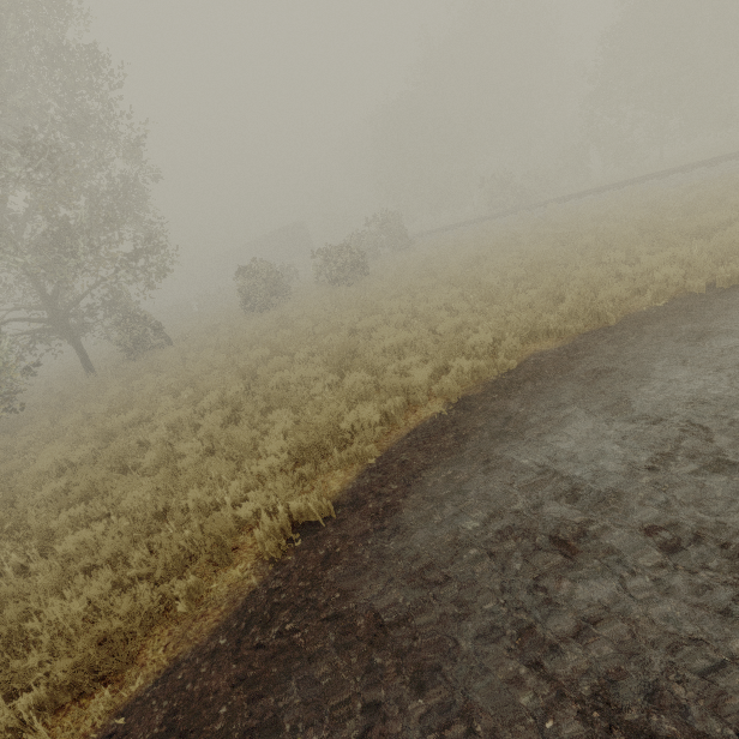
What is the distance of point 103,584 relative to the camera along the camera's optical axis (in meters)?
4.50

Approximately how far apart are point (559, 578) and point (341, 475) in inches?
125

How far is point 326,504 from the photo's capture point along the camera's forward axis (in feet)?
16.2

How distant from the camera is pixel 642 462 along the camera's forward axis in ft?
14.0

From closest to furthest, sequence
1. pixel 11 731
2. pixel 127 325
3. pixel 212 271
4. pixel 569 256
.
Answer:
pixel 11 731
pixel 569 256
pixel 127 325
pixel 212 271

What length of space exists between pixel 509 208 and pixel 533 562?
3094 centimetres

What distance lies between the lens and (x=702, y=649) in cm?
263

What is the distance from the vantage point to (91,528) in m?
6.00

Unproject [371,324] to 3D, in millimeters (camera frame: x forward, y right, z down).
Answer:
(11453, 58, -1350)

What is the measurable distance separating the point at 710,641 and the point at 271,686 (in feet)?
11.1

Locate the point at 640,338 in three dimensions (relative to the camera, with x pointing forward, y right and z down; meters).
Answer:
(6.74, 4.79, -0.55)

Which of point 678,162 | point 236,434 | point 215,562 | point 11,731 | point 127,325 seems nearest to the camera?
point 11,731

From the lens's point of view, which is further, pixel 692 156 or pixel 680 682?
pixel 692 156

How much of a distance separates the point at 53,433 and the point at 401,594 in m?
13.3

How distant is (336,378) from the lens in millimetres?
8791

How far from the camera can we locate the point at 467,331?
8820mm

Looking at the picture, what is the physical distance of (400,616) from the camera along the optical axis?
3498 millimetres

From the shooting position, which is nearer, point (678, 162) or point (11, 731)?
point (11, 731)

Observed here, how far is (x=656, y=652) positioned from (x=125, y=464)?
8.95m

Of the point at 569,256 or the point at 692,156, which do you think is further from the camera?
the point at 692,156
